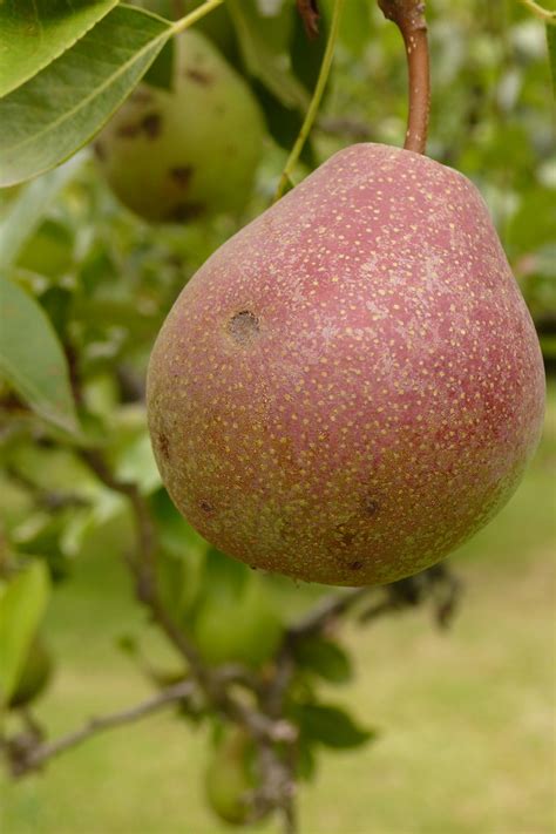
Operator: what is distance of the green unripe fruit near <184, 141> to the camera
I need it in millimetres. No need to be exact.
Robot: approximately 573 mm
Operator: what is distance of pixel <448, 517> to the camera
I need it in millimetres. No need to be exact.
Robot: approximately 404 mm
Operator: what is distance of pixel <169, 211> to the camera
I need it in millimetres. No need to be exact.
Robot: approximately 597 mm
Operator: what is distance of pixel <58, 31> to the camera
I need it in millimetres. No need to be exact.
Robot: approximately 416 mm
Operator: what is distance of pixel <221, 348> to the camera
I need it in millimetres. No need to be exact.
Robot: approximately 403 mm
